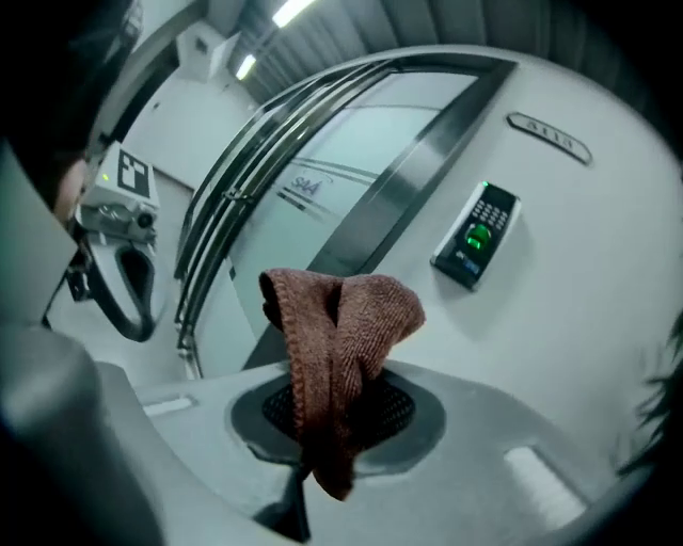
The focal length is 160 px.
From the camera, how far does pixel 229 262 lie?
825 mm

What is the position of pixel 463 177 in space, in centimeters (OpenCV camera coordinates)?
(24.7, -19.1, 25.4)

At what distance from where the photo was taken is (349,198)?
1.536ft

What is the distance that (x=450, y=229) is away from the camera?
218 millimetres

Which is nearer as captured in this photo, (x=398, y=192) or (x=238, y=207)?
(x=398, y=192)

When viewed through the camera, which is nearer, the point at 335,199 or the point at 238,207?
the point at 335,199

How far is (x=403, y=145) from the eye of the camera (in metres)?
0.420

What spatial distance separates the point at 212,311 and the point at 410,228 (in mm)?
1114

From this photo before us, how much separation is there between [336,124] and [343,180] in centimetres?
50.8

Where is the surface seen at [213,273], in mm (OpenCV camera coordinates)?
(-867, 13, 923)

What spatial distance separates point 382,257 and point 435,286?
4.13 inches

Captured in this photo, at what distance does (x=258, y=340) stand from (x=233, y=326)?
23.8 centimetres

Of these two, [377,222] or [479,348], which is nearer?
[479,348]

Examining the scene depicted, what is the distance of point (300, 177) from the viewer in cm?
66.3

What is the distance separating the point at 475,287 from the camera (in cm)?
19.4

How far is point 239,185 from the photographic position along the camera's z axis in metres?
0.896

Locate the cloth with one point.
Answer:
(342, 321)

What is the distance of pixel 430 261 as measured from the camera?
0.804ft
